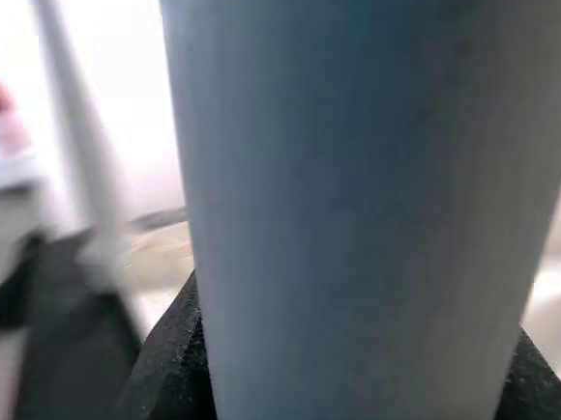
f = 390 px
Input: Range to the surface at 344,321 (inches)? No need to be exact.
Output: Looks like 2 inches.
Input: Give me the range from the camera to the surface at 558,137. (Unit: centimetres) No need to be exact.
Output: 4 centimetres.
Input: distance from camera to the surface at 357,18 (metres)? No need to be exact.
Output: 0.04 metres, roughly.
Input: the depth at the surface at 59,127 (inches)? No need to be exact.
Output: Somewhere near 13 inches.
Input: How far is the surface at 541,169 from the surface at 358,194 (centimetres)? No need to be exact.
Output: My estimate is 2 centimetres.
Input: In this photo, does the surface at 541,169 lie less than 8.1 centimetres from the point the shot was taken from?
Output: yes
